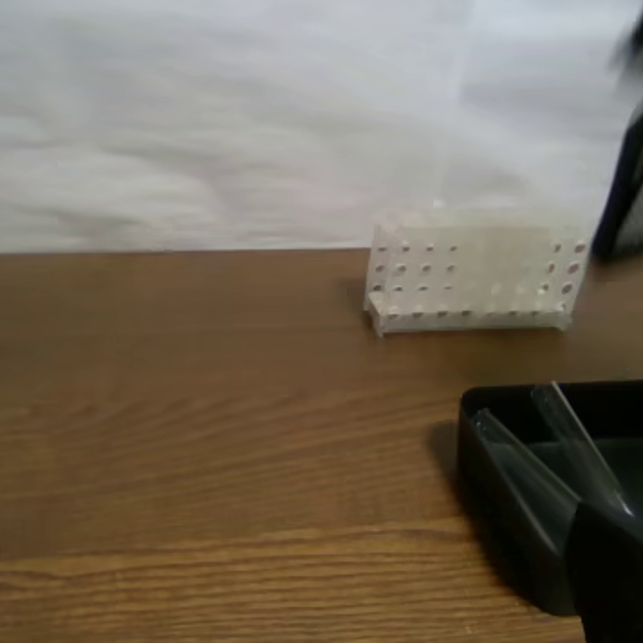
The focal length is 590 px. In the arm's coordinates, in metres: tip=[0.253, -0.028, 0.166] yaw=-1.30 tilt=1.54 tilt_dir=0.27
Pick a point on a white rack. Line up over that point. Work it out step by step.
White rack: pixel (479, 279)
Spot straight below the gripper: below the image
Gap right in the image: about 0.150 m
Gap up in the image: about 0.389 m
Image right, in the arm's axes = (cos(yaw), sin(yaw)) = (cos(-1.30), sin(-1.30)) = (0.267, -0.964)
Image up, in the arm's axes = (-sin(yaw), cos(yaw)) = (0.964, 0.267)
Move = gap right * image right + gap up * image up = 0.150 * (0.267, -0.964) + 0.389 * (0.964, 0.267) = (0.415, -0.041) m
Target = tip + move = (0.253, -0.028) + (0.415, -0.041) = (0.668, -0.069) m
Distance to move = sqrt(0.415^2 + (-0.041)^2) = 0.417 m
Already lined up (within 0.02 m)? 0.417 >= 0.02, so no
